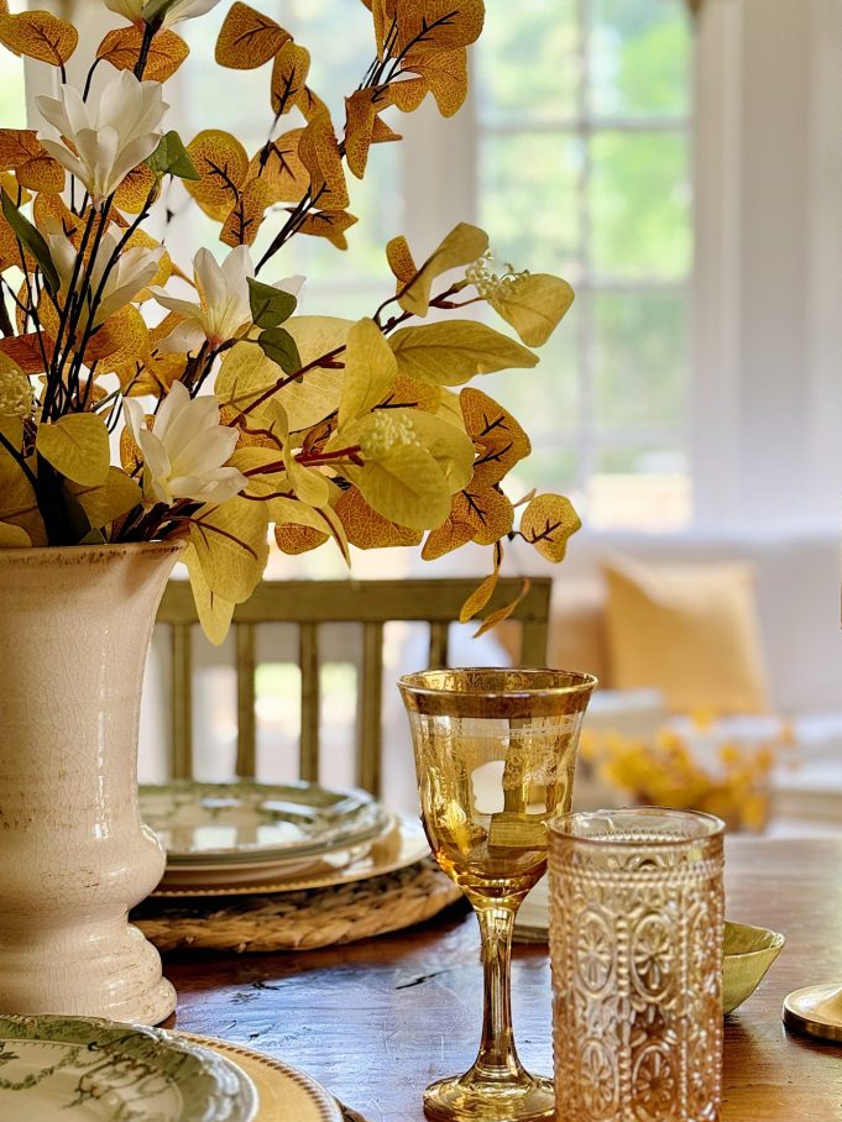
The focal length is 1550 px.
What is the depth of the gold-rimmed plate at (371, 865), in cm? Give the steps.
Opposite edges: (155, 896), (415, 819)
Physical size ≈ 18.5 cm
Size in pixels = √((415 − 155)² + (896 − 819)²) = 271 px
Depth = focal length × physical size / size in pixels = 1550 × 18.5 / 271 = 105.8 cm
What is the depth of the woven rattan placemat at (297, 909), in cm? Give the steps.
Opposite edges: (145, 936), (458, 890)
Physical size ≈ 20.6 cm
Size in pixels = √((458 − 145)² + (936 − 890)²) = 316 px
Depth = focal length × physical size / size in pixels = 1550 × 20.6 / 316 = 101.0 cm
